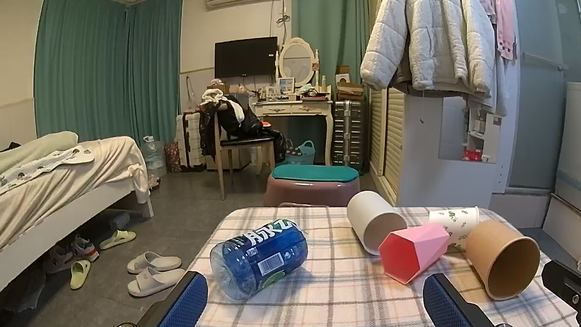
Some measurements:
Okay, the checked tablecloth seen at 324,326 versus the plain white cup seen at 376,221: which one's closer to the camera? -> the checked tablecloth
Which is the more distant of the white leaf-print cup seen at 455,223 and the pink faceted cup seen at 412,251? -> the white leaf-print cup
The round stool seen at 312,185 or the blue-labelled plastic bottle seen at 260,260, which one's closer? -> the blue-labelled plastic bottle
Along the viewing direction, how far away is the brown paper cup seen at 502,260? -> 304 mm
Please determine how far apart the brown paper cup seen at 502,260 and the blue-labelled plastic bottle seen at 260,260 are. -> 334 mm
